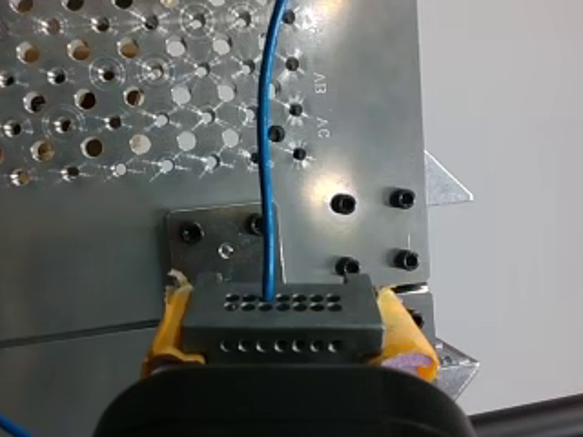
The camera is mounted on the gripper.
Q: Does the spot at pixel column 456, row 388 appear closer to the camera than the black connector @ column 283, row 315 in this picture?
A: No.
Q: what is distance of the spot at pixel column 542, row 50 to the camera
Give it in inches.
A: 11.8
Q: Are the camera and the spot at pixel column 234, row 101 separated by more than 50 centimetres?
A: No.
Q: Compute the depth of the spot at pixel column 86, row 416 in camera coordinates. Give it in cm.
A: 24.0
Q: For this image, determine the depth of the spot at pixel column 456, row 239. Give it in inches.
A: 11.8
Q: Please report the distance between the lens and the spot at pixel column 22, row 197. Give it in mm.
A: 228
